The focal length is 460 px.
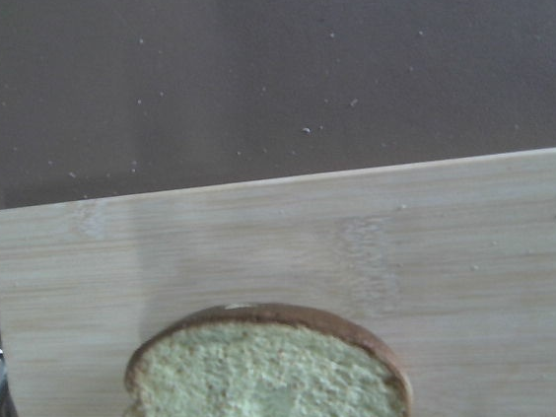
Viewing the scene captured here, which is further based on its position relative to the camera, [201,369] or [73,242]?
[73,242]

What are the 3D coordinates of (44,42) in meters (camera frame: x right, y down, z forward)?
(-0.106, -0.076, 0.208)

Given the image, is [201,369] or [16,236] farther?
[16,236]

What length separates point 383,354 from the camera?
0.158 metres

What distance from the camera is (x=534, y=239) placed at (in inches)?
6.23

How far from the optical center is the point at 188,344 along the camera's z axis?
16.7 centimetres

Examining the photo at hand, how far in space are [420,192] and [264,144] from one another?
6.6 cm

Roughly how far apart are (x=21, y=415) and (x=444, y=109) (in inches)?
8.78

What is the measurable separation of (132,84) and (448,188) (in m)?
0.139

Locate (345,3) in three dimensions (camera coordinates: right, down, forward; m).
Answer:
(0.027, -0.082, 0.180)

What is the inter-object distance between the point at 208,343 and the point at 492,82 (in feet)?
0.472

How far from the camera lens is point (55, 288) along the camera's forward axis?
0.197m

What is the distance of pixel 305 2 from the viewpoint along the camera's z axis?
0.183m

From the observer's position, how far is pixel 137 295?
0.623ft

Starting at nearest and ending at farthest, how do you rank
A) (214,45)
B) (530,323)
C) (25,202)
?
1. (530,323)
2. (214,45)
3. (25,202)

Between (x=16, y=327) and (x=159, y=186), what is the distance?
87mm

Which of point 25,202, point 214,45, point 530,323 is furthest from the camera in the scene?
point 25,202

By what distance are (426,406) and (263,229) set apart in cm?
9.0

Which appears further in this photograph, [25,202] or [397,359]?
[25,202]

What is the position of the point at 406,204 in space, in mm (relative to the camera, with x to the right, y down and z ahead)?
(47, -1, 166)

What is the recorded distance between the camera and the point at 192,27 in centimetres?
19.3

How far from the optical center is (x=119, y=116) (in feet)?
0.666

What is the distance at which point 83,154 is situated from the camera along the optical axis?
208 mm
